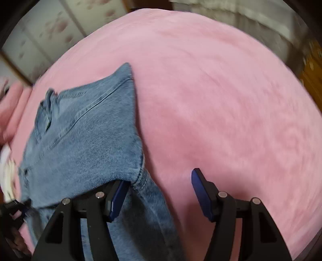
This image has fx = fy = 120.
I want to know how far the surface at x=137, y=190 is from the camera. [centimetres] 12.0 cm
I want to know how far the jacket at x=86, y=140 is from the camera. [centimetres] 16.8 cm
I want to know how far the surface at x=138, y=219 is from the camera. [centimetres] 11.7 cm
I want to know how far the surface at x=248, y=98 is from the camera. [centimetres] 13.9 cm
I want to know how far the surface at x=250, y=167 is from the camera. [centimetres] 11.2 cm
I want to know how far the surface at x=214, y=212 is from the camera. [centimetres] 6.4 cm
